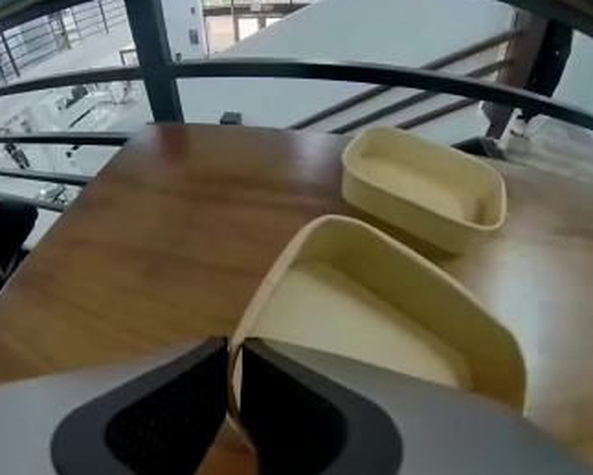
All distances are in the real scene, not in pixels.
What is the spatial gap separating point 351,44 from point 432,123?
31.11 inches

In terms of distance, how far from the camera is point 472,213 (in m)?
0.302

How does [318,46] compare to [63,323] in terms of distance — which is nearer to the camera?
[63,323]

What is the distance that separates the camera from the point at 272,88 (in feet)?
6.141

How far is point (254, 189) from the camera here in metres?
0.310

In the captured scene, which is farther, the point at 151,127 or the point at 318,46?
the point at 318,46

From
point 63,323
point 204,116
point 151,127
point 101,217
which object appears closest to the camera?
point 63,323

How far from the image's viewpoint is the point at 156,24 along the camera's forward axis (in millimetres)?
389

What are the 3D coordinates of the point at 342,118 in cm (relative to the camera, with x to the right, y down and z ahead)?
(35.4, -85.3, 192.5)

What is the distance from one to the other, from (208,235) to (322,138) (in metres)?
0.223

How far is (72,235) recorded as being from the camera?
24.5cm

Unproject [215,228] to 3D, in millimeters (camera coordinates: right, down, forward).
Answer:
(-81, -9, 272)

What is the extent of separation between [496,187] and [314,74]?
0.351 metres

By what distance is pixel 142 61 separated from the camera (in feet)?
1.426

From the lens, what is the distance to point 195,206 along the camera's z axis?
288 mm

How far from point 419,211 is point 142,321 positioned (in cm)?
26.3

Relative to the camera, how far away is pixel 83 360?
0.173 metres
